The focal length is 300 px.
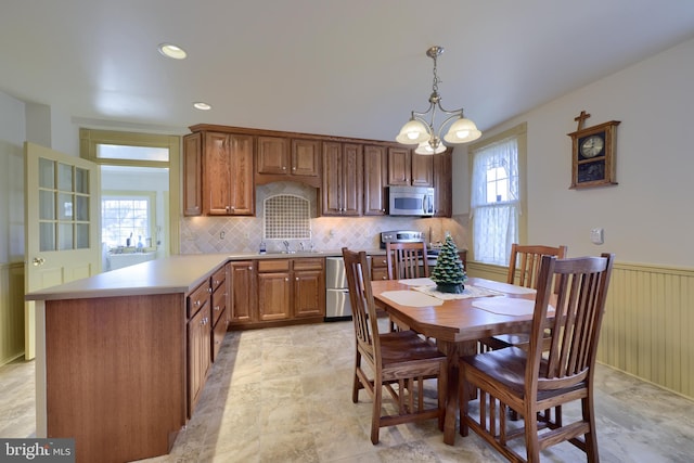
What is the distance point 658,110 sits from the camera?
2.17 metres

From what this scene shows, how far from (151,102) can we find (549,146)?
156 inches

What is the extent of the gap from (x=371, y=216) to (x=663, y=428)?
10.7 feet

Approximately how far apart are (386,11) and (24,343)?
410 cm

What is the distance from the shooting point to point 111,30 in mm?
1825

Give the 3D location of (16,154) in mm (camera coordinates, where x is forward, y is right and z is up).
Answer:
(2779, -3103, 724)

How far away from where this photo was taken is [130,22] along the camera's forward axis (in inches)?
68.9

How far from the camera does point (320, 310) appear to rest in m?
3.66

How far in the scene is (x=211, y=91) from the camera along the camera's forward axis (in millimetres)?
2650

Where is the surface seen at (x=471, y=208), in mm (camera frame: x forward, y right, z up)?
(4078, 1712, 314)

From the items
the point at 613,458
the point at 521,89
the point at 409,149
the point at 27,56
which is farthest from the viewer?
the point at 409,149

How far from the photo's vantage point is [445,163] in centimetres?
447

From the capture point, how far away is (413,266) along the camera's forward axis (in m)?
2.67

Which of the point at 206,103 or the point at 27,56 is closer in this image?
the point at 27,56

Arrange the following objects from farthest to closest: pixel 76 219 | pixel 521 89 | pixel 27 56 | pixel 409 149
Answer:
pixel 409 149 > pixel 76 219 > pixel 521 89 > pixel 27 56

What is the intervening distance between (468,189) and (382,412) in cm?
322

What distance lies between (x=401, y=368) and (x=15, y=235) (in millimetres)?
3636

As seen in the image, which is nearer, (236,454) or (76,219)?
(236,454)

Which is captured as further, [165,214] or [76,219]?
[165,214]

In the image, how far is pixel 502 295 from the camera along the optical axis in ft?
6.09

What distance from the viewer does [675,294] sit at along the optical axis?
2.10 meters

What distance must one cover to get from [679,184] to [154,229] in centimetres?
757

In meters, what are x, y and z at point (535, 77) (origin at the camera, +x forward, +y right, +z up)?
(2.46, 1.57, 1.28)
